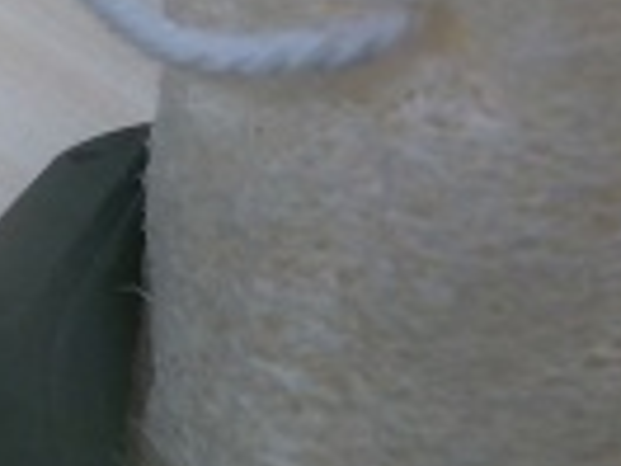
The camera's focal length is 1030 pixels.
1. In this image, is the spot at pixel [77, 275] over 0.06 m away from the camera? Return a boolean.
True
2. How far away from the viewer does the spot at pixel [317, 298] sit (m)? No need to be exact. Just the number.
0.07
3. What's the distance from my viewpoint to the pale loofah sponge at [571, 247] (m)? No need to be exact. Just the number.
0.06
